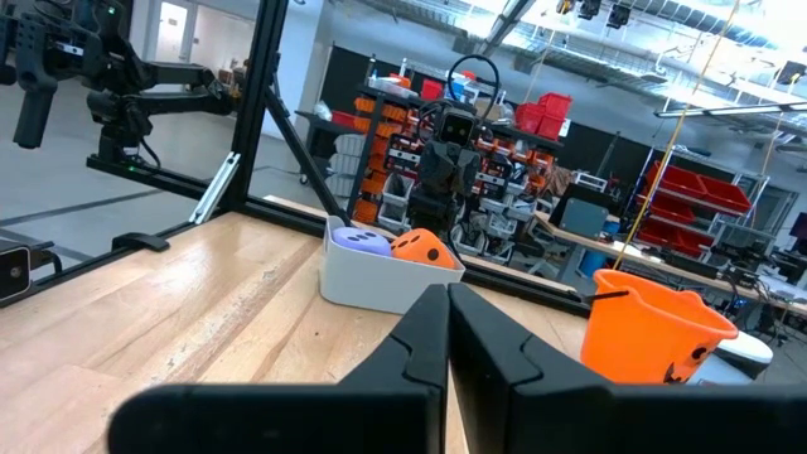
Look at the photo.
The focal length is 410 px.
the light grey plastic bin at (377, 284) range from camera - 0.536 m
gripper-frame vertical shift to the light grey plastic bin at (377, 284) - 0.200 m down
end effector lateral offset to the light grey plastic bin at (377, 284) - 0.047 m left
